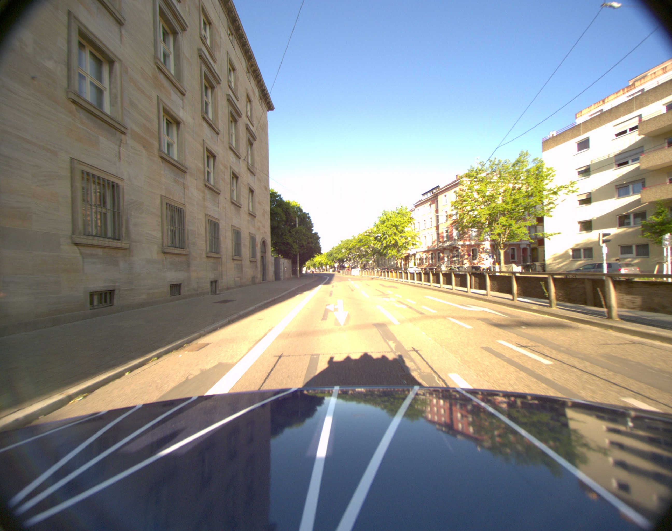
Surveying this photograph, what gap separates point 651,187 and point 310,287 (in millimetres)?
29867

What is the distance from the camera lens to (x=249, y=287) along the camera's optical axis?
19146 mm

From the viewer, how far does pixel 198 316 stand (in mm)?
8202

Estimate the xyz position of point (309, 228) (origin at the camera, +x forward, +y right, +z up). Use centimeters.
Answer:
(4665, -550, 788)

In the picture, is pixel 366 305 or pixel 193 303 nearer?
pixel 366 305

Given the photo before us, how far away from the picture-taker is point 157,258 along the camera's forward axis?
32.1 ft

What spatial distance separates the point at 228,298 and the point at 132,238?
537 centimetres

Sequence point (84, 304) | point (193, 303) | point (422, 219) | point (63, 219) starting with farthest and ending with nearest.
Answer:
point (422, 219), point (193, 303), point (84, 304), point (63, 219)

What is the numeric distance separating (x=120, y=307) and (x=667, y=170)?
36.7 m

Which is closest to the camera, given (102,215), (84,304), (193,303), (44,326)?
(44,326)

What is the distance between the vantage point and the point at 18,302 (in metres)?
5.49

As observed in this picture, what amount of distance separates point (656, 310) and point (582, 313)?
79.3 inches

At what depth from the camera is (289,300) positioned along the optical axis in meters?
13.0

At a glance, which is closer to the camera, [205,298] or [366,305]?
[366,305]

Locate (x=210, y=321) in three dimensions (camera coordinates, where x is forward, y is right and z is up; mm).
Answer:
(7554, -4048, -1720)

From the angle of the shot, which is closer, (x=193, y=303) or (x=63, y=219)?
(x=63, y=219)

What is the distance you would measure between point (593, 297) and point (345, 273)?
45408mm

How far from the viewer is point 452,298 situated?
1065cm

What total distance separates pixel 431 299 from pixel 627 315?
558 cm

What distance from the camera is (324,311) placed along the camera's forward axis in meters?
9.05

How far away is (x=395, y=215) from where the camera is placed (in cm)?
5211

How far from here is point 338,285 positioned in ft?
72.3

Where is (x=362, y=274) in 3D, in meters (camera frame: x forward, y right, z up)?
(41.07, 4.42, -1.16)
